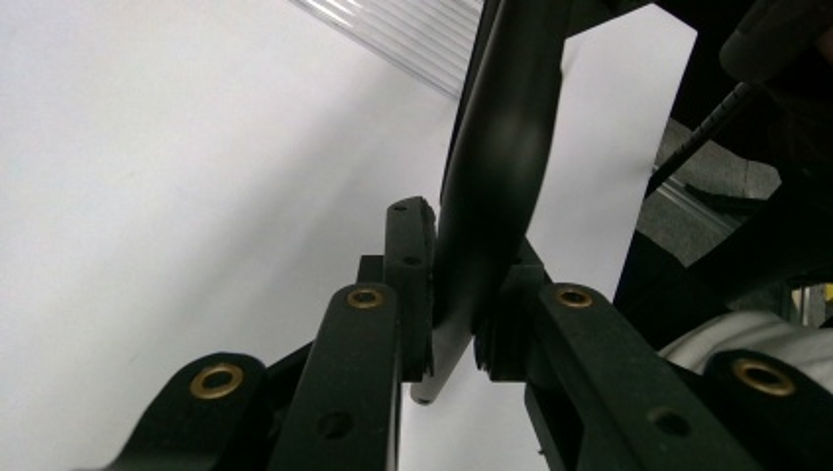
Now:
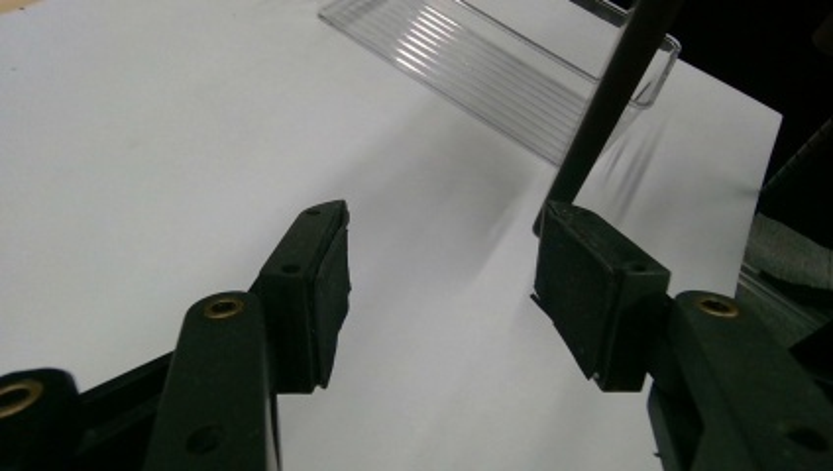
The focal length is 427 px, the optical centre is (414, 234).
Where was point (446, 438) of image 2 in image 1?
hidden
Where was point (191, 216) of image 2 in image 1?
[21, 195]
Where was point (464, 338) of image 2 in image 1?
hidden
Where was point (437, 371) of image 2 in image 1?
hidden
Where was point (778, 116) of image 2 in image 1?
[693, 33]
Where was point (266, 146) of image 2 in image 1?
[114, 101]
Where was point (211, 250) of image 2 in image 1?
[51, 233]
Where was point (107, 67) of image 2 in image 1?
out of view
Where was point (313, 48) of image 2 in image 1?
out of view
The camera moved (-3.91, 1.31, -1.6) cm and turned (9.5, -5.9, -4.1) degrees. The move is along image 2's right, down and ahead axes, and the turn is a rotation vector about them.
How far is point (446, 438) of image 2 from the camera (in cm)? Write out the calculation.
In image 1: hidden, so can't triangulate
Depth by eye ≈ 19.9 cm
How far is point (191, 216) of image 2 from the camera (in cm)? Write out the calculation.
In image 1: (21, 195)
Lens distortion: small
Without the rotation = (21, 195) rotated by (-9.5, 5.9, 4.1) degrees = (98, 242)
Disparity in x = 98 - 191 = -93 px
Pixels from centre = 98 - 414 = -316 px
Depth = (focal length · move right - pixels from centre · move ahead) / disparity = (427 · (-3.91) - (-316) · (-1.6)) / (-93) = (-1669.57 - 505.6) / (-93) = -2175.17 / (-93) = 23.4 cm
